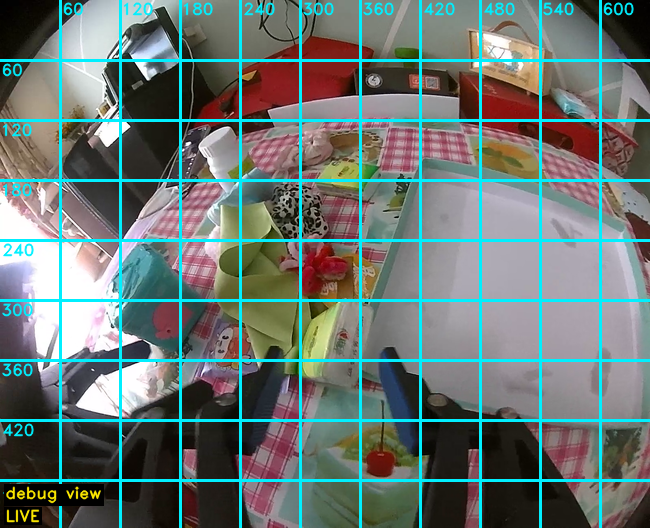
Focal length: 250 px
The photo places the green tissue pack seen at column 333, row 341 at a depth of 12.8 centimeters.
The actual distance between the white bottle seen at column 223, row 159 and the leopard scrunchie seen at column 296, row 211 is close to 15.4 centimeters.
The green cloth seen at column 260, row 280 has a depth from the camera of 18.4 centimeters.
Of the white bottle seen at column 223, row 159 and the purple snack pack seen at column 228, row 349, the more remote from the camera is the white bottle.
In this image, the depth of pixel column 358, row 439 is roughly 14.9 centimeters.
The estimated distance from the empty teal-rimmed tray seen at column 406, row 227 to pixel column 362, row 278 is 7.4 centimeters.
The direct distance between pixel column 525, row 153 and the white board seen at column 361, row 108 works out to 31.1 centimeters.
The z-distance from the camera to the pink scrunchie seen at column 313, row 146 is 30.9 centimeters.
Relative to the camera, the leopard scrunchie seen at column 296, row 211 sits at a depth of 21.3 centimeters.
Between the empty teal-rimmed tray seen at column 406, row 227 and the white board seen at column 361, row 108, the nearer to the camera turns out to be the empty teal-rimmed tray.
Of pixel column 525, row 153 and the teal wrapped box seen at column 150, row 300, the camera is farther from pixel column 525, row 153.
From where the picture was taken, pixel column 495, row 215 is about 20.8 centimeters away.
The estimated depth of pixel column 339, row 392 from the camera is 17.2 centimeters.
